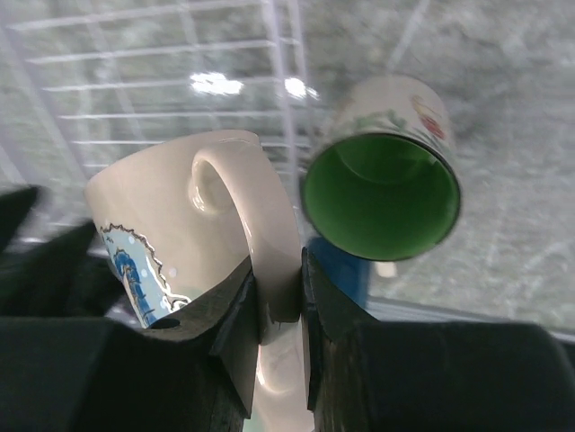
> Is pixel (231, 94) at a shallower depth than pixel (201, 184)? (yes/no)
No
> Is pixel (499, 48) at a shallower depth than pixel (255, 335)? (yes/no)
No
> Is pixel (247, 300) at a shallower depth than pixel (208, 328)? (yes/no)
No
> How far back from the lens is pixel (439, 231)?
Roughly 0.230 metres
